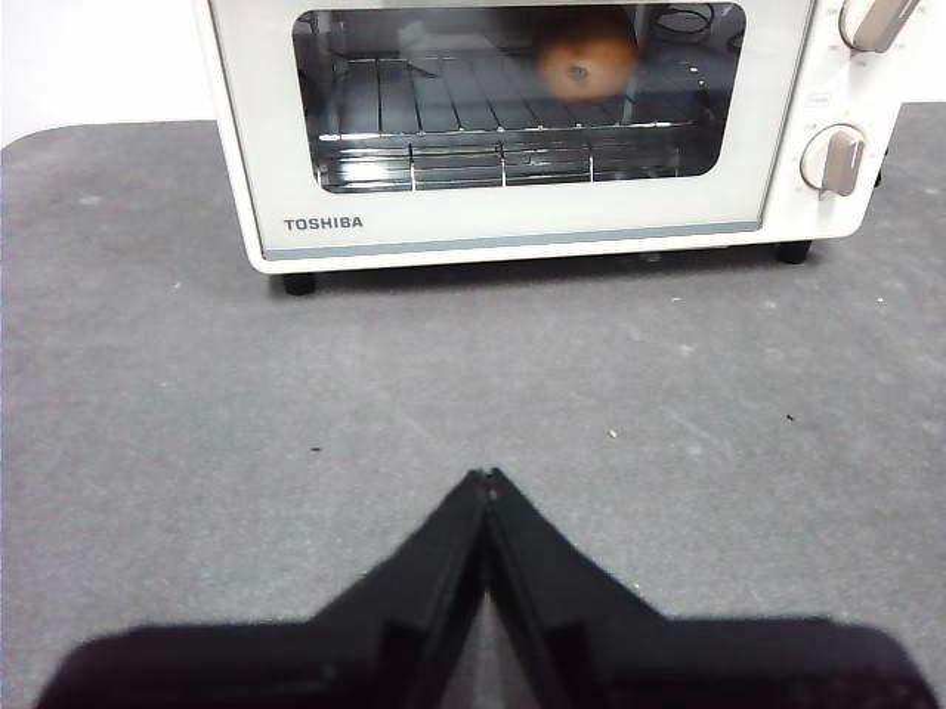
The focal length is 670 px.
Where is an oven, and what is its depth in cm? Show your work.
Pixel: (532, 214)
Opposite edges: (223, 147), (887, 147)
Apparent size = 887 - 223 = 664 px
Physical size ≈ 35.6 cm
Distance = focal length * physical size / apparent size = 670 * 35.6 / 664 = 35.9 cm
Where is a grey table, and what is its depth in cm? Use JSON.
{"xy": [223, 412], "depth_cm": 32.0}
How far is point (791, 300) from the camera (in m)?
0.402
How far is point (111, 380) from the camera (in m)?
0.341
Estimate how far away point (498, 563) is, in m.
0.102
